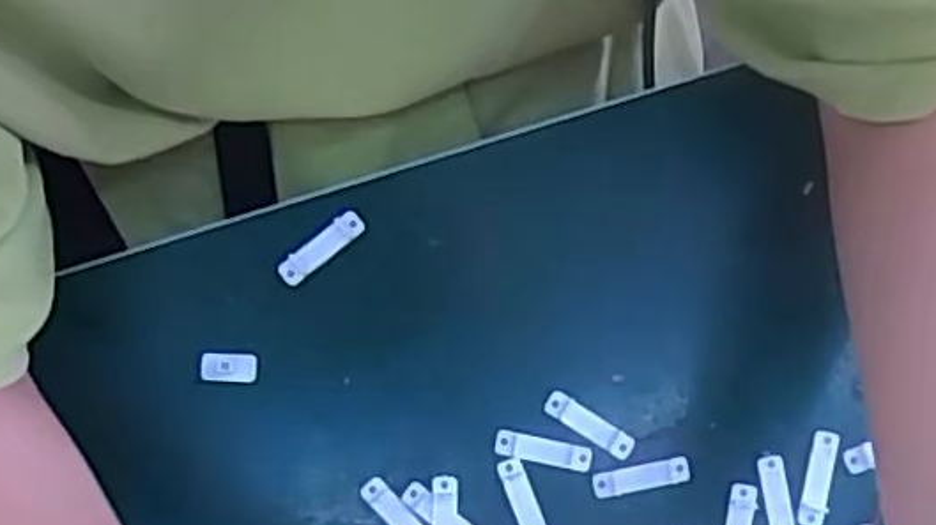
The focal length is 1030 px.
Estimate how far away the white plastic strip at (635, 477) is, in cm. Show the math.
Edges: (592, 487), (689, 467)
True span ≈ 3.8 cm
Span in the image = √((689 - 592)² + (487 - 467)²) = 99 px
Depth = focal length · true span / span in the image = 1030 · 3.8 / 99 = 39.5 cm
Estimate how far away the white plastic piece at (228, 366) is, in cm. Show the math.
Edges: (199, 366), (258, 369)
True span ≈ 2.2 cm
Span in the image = √((258 - 199)² + (369 - 366)²) = 59 px
Depth = focal length · true span / span in the image = 1030 · 2.2 / 59 = 38.4 cm
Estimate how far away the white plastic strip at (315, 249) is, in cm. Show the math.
Edges: (281, 280), (360, 216)
True span ≈ 3.9 cm
Span in the image = √((360 - 281)² + (280 - 216)²) = 102 px
Depth = focal length · true span / span in the image = 1030 · 3.9 / 102 = 39.4 cm
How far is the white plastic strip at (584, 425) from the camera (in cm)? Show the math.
Edges: (547, 397), (631, 453)
True span ≈ 3.9 cm
Span in the image = √((631 - 547)² + (453 - 397)²) = 101 px
Depth = focal length · true span / span in the image = 1030 · 3.9 / 101 = 39.8 cm
